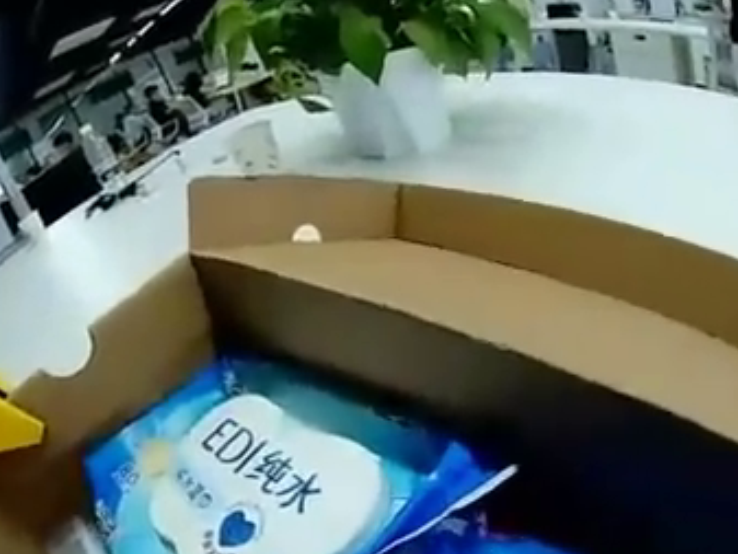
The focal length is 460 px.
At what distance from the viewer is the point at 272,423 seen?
0.171 meters

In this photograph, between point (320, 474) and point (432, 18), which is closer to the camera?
point (320, 474)

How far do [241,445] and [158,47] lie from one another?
6672mm

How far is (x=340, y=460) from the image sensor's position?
0.140m

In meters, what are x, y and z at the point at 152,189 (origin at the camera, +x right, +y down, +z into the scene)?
(-0.454, -0.207, 0.914)

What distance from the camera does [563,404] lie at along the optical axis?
95 millimetres

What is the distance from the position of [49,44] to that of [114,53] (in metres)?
1.048

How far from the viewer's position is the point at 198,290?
0.215m

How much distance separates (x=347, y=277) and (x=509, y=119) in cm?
53.9

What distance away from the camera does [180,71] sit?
18.161ft

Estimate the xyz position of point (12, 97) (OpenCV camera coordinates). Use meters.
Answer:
(-4.474, -2.740, 4.500)

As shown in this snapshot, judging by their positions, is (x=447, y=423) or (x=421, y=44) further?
(x=421, y=44)

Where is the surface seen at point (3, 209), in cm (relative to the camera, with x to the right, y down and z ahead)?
(-155.9, -39.9, 156.5)

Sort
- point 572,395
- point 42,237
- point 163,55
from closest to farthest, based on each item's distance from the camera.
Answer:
1. point 572,395
2. point 42,237
3. point 163,55

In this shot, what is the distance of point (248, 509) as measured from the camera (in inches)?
5.29

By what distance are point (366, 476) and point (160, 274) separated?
0.138 m

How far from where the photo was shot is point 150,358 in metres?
0.201

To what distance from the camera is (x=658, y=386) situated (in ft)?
0.290

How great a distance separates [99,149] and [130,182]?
130 mm

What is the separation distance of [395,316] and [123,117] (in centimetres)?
652.7

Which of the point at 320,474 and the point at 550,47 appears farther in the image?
the point at 550,47

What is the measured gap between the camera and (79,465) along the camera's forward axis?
17.6cm

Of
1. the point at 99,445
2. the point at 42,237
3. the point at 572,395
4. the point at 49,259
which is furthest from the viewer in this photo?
the point at 42,237
